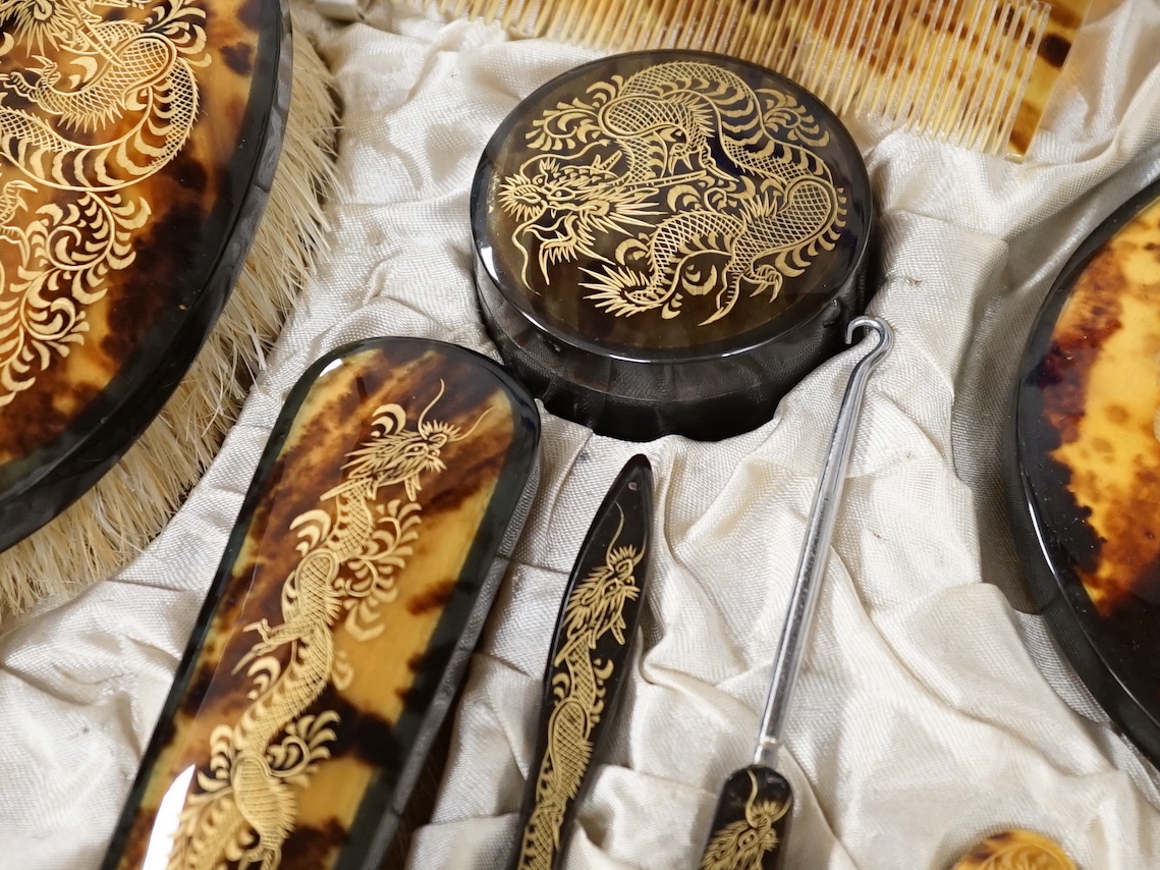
Input: Depth to the round lidded powder box near 670,241, please.
Output: 45.8 cm
Input: what depth is the surface at 364,683 at
Output: 42.5 cm
Input: What's the distance to the surface at 347,622 from the camera position?
Output: 42.9 cm
Input: How far from the camera would you say the surface at 787,742 is?
Output: 44.4 cm
Input: i need the depth for the surface at 1008,39
Output: 50.2 cm
